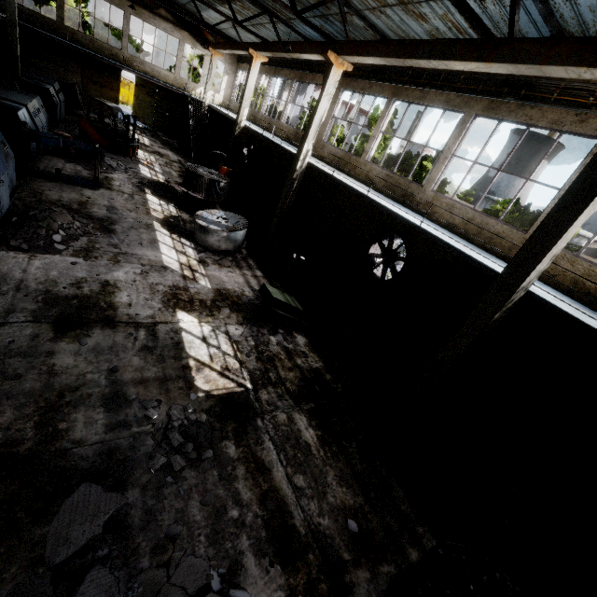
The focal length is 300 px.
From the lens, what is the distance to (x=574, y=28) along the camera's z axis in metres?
7.34

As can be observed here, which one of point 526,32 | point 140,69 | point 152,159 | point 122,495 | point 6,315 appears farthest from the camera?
point 140,69

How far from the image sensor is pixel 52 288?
685cm

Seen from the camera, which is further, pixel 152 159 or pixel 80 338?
pixel 152 159

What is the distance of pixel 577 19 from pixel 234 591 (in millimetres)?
13041

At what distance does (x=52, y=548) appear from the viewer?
3.48m

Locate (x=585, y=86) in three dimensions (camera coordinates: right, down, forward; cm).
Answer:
(729, -540, 759)

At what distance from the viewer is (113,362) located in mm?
5844

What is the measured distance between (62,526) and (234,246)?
931cm

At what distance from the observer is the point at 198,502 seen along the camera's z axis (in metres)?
4.42

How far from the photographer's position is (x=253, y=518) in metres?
4.52

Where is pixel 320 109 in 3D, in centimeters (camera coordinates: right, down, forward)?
(88, -762, 1204)

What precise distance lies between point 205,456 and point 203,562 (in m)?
1.38

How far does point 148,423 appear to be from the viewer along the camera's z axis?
5105 mm

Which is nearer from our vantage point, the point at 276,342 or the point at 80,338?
the point at 80,338

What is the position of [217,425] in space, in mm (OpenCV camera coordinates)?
(-1488, 2348, 5504)

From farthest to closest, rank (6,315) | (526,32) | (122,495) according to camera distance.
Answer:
(526,32), (6,315), (122,495)

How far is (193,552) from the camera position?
3928 mm

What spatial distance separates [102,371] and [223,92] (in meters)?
31.9

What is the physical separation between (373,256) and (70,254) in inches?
424

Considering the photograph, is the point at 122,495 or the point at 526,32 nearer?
the point at 122,495

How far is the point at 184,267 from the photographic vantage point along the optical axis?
385 inches

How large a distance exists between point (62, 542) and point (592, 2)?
13297mm
